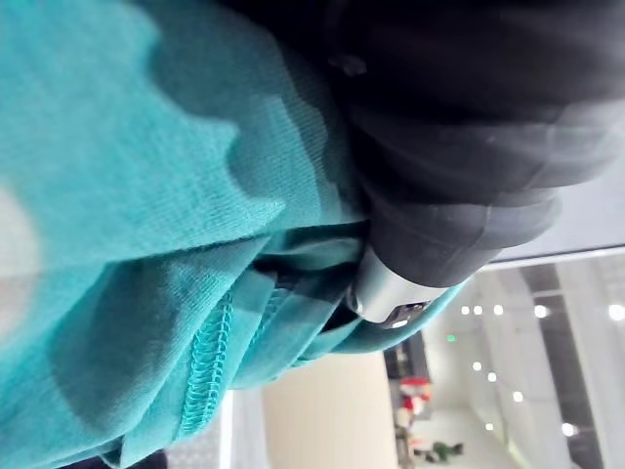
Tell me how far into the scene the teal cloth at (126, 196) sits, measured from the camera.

Close to 5.2 centimeters.

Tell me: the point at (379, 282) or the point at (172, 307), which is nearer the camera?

That would be the point at (172, 307).

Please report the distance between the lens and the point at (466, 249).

Roughly 7.1 centimeters from the viewpoint.

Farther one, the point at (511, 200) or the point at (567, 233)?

That's the point at (567, 233).

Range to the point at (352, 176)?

Close to 7.0 centimeters.

